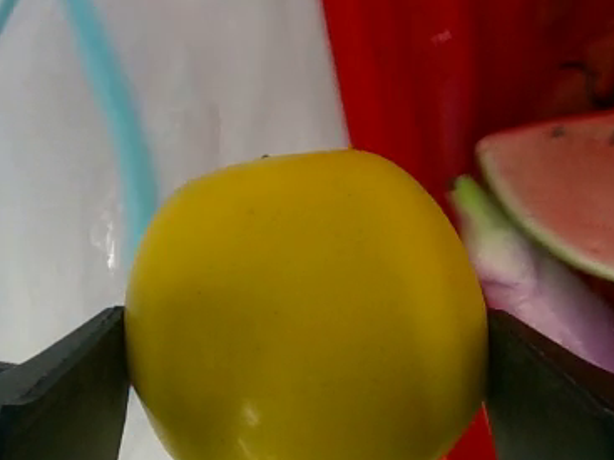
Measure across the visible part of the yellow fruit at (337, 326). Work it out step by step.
True size ≈ 7.0 cm
Edges: (130, 348), (484, 311)
Apparent size = √((484 - 130)² + (348 - 311)²) = 356 px
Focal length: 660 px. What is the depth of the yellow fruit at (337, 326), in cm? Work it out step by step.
Depth = focal length × true size / apparent size = 660 × 7.0 / 356 = 13.0 cm
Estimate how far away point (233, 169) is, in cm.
13.4
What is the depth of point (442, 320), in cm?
12.1
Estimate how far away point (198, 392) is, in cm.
12.0
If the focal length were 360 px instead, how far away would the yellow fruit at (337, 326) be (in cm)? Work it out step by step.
Depth = focal length × true size / apparent size = 360 × 7.0 / 356 = 7.1 cm
